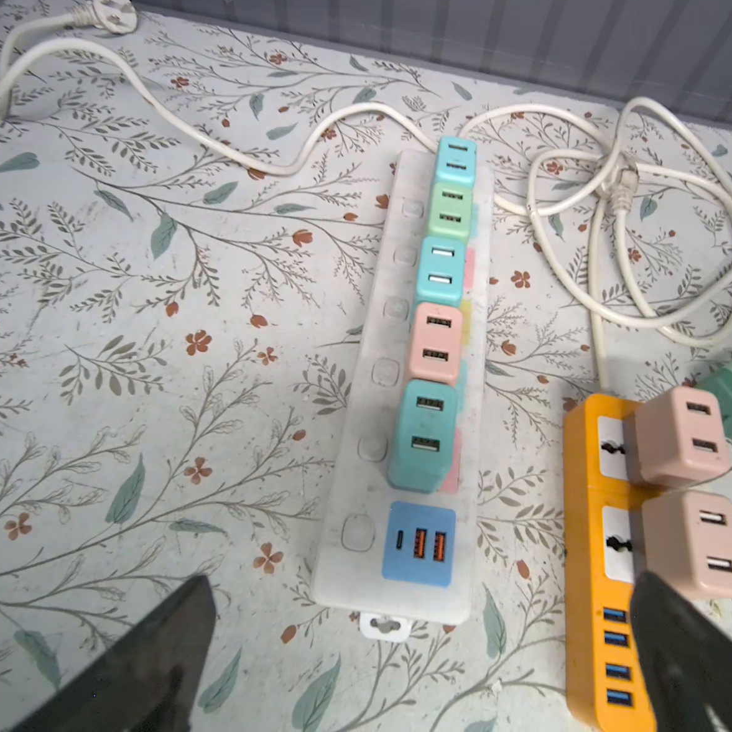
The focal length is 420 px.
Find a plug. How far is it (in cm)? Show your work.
Location: (435, 344)
Edge pixels: (431, 381), (442, 305)
Size in the image = sqrt((442 - 431)^2 + (381 - 305)^2) = 77 px
True size ≈ 3.9 cm
Depth = focal length * true size / size in the image = 420 * 3.9 / 77 = 21.3 cm
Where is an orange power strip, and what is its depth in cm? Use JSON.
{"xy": [584, 658], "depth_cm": 20.5}
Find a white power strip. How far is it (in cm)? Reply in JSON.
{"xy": [360, 490], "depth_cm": 21.6}
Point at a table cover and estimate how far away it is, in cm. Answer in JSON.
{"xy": [82, 347], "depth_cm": 26.2}
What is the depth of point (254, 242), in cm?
31.3
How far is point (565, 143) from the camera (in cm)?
41.0
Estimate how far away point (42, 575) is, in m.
0.21
